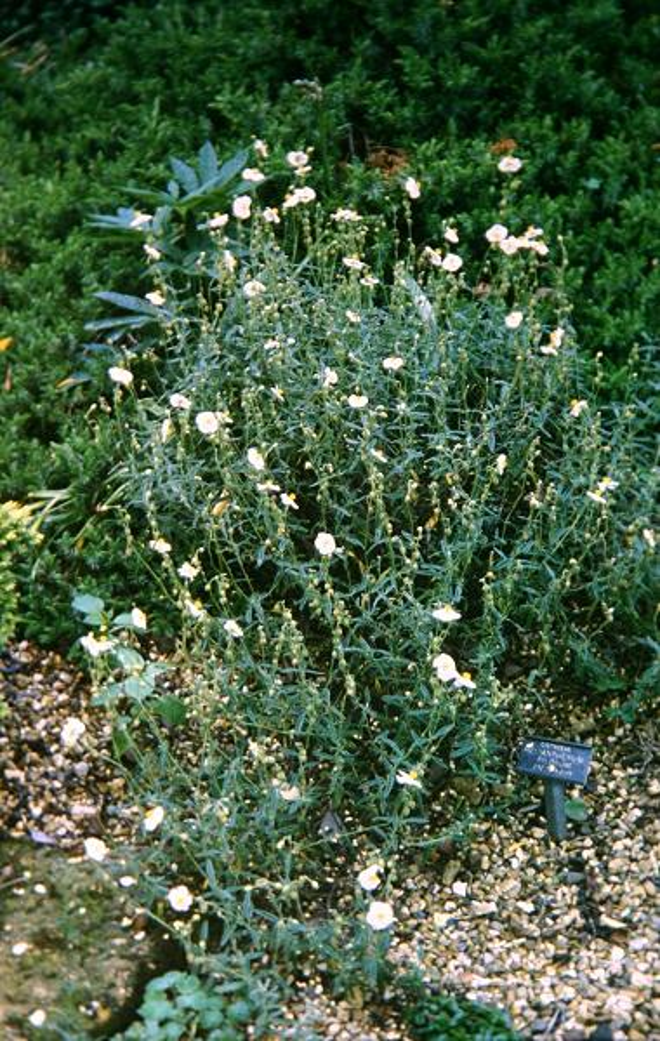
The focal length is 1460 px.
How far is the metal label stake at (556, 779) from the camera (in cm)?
359.2
